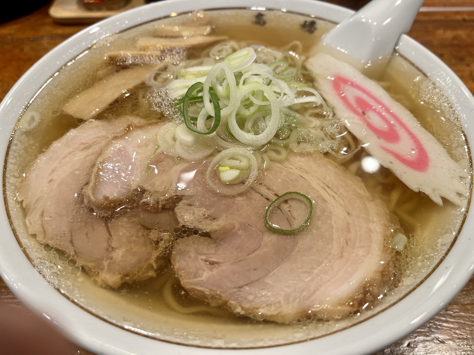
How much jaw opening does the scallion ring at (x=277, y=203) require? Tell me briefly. Maybe 2.0 centimetres.
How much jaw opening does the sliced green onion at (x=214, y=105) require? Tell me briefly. Maybe 1.6 centimetres.
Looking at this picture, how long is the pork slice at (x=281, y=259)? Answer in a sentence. It's about 8.6 centimetres long.
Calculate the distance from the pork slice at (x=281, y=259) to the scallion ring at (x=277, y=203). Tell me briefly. Roughly 2.3 centimetres.
